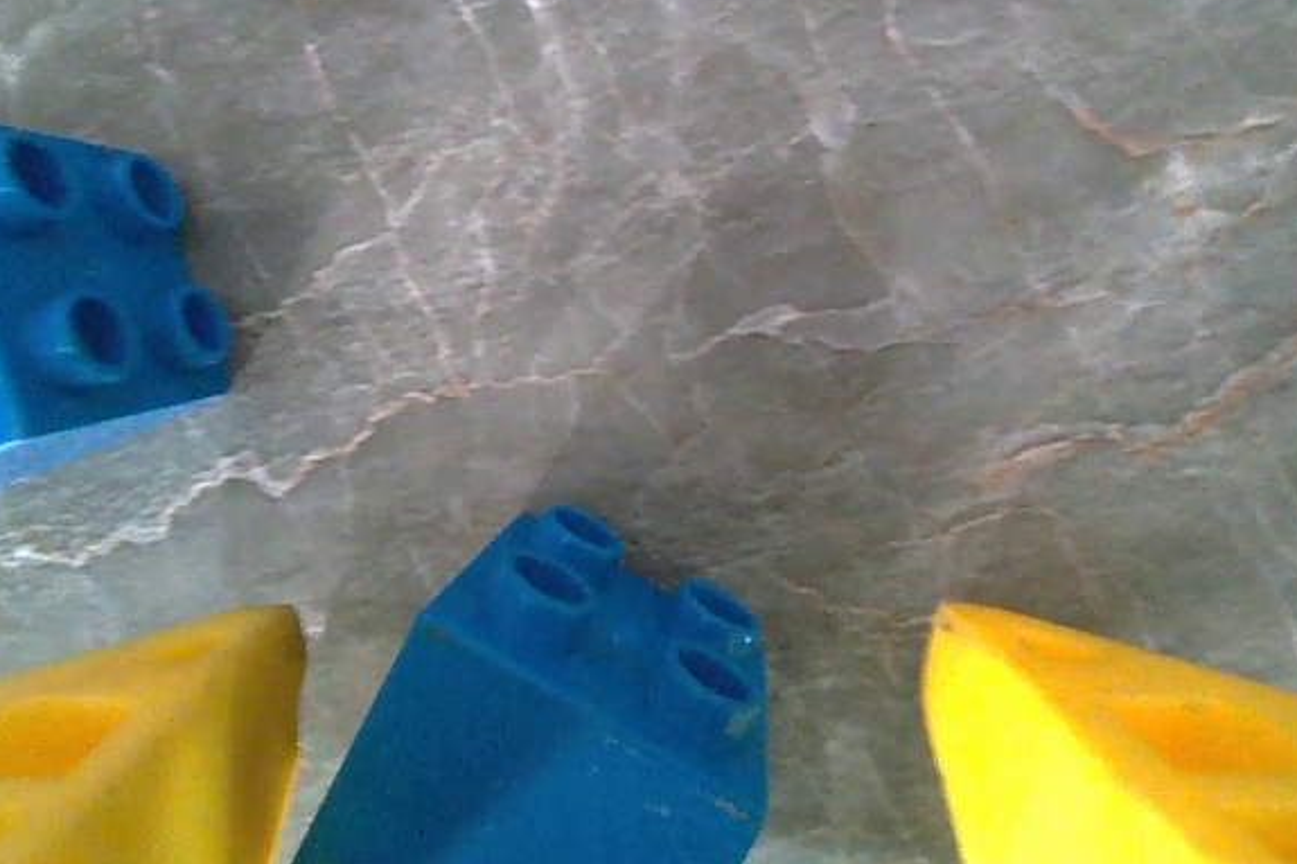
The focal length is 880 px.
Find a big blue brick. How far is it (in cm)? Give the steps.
Pixel: (569, 713)
Edges: (382, 686), (765, 686)
Size in pixels = 765 − 382 = 383 px
Actual size ≈ 3.5 cm
Depth = focal length × actual size ÷ size in pixels = 880 × 3.5 ÷ 383 = 8.0 cm
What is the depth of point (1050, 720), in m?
0.069
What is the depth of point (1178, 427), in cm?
8.9
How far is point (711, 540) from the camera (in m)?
0.098
